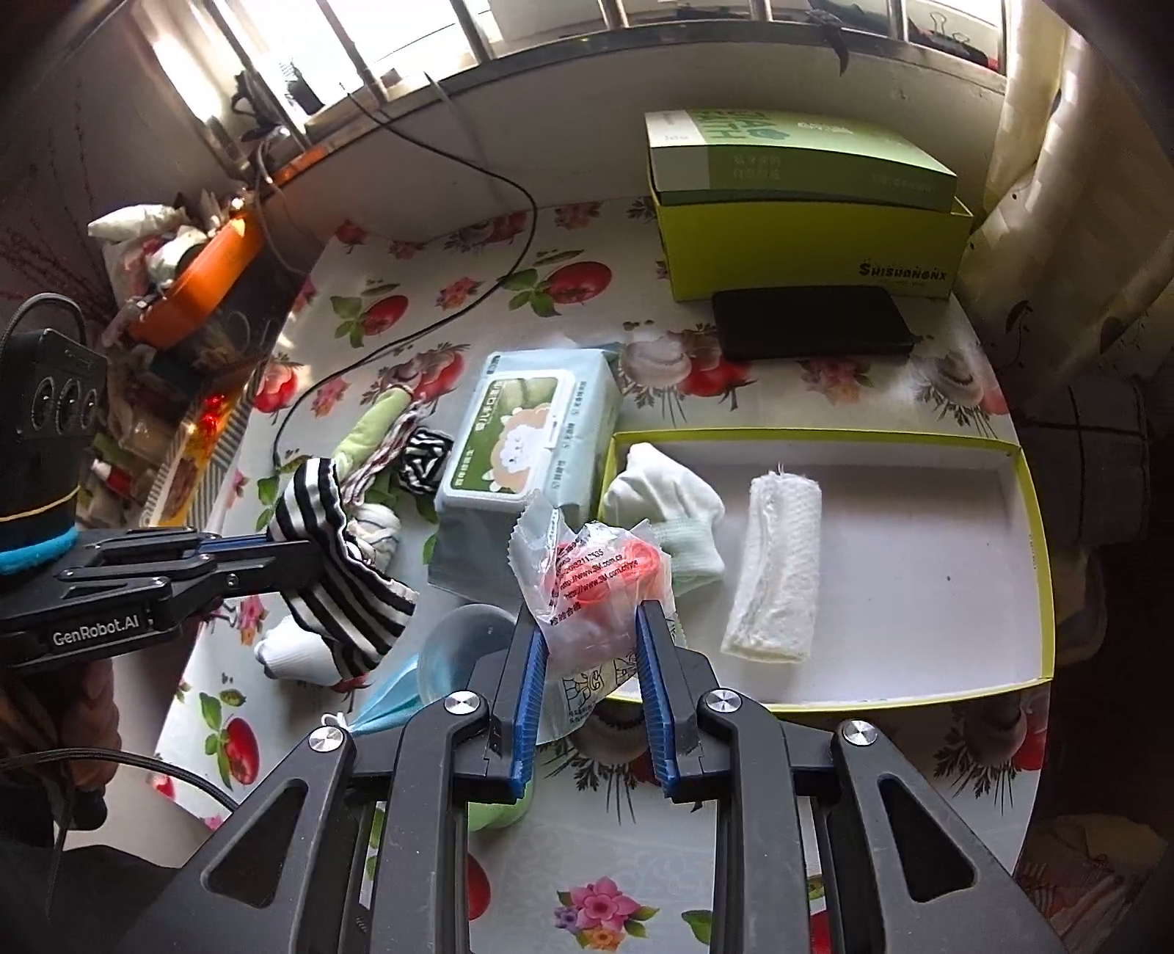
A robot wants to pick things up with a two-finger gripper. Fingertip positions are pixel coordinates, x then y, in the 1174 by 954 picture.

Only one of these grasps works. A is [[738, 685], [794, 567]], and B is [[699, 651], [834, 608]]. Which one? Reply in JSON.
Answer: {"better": "B", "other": "finger_hits_object"}

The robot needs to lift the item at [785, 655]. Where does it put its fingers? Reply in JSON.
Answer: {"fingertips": [[704, 615], [830, 635]]}

